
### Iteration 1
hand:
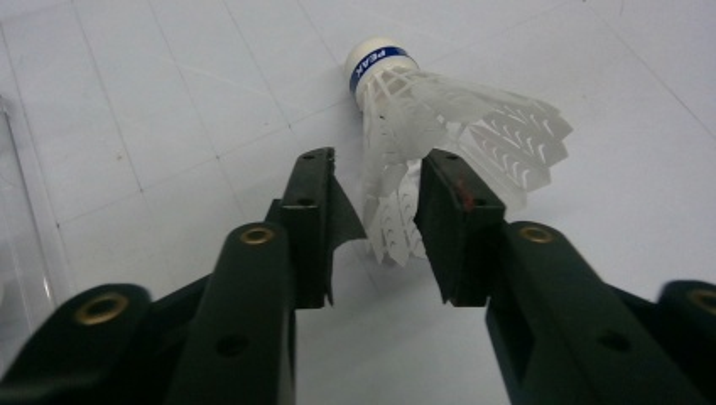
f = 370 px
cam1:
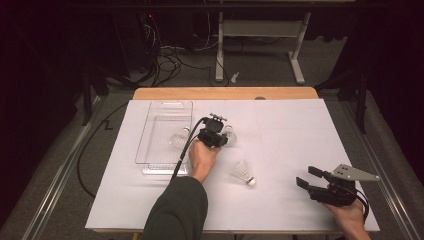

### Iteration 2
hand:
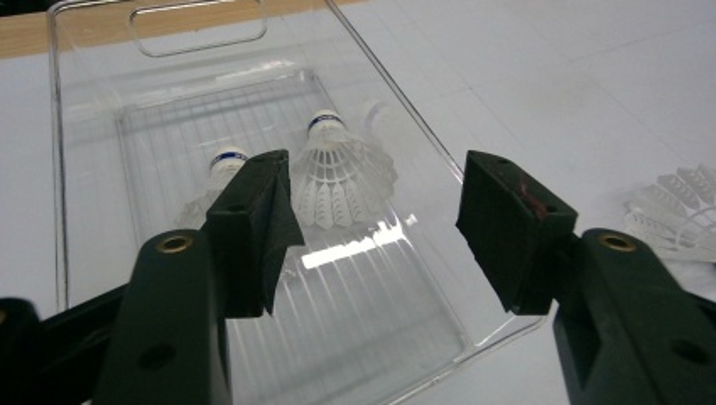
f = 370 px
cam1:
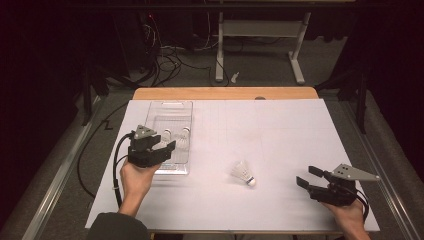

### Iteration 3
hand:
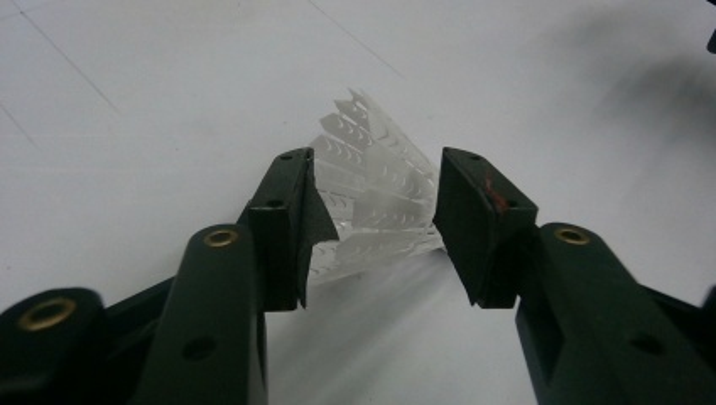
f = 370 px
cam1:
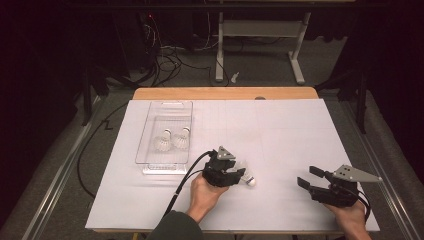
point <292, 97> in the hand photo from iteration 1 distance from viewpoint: 148mm
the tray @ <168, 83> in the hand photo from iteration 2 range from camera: 285mm
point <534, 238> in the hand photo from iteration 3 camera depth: 77mm
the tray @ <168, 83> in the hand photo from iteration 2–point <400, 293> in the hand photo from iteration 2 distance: 238mm
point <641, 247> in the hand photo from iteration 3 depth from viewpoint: 170mm
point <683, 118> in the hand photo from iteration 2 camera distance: 319mm
